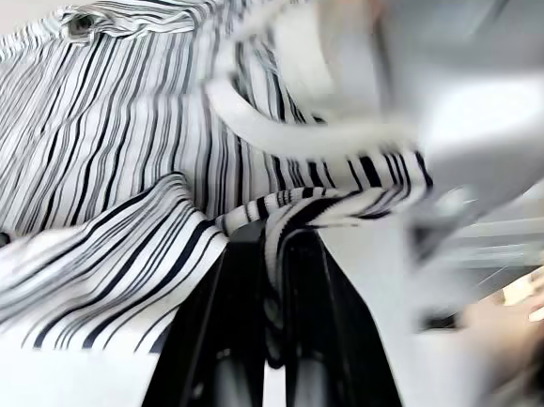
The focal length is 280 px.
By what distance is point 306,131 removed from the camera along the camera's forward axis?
0.464ft

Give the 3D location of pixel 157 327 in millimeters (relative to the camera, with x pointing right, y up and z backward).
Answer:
(-41, -45, -103)

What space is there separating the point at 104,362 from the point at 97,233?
0.186ft

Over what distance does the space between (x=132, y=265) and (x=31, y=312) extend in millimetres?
50

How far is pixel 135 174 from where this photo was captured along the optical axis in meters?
0.171

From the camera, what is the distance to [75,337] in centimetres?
11.4

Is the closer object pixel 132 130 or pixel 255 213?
pixel 255 213

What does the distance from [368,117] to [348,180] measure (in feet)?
0.124

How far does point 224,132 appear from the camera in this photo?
0.554ft

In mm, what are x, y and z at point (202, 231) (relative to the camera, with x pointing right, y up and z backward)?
(-29, -12, -119)

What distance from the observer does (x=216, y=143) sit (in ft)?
0.542

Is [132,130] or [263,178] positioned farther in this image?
[132,130]

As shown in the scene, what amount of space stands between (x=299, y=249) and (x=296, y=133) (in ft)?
0.284

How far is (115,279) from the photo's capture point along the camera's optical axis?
12.2 cm

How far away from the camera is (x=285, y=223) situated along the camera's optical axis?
0.083 meters

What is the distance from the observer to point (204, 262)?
4.40 inches

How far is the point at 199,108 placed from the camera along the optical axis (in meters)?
0.189

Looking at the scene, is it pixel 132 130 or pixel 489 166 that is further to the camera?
pixel 132 130

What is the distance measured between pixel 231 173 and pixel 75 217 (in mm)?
104

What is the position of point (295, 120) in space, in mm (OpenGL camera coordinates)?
(12, 44, -151)

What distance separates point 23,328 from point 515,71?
25.5cm
